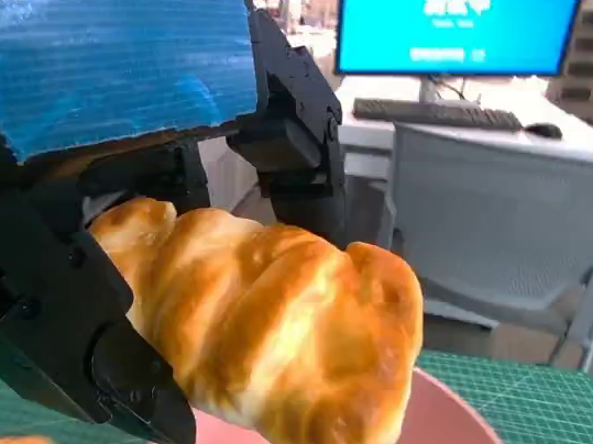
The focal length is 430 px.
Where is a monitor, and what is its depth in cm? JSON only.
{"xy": [436, 3], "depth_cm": 100.4}
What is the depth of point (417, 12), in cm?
101.6
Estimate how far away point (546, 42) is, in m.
1.025
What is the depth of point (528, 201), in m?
0.843
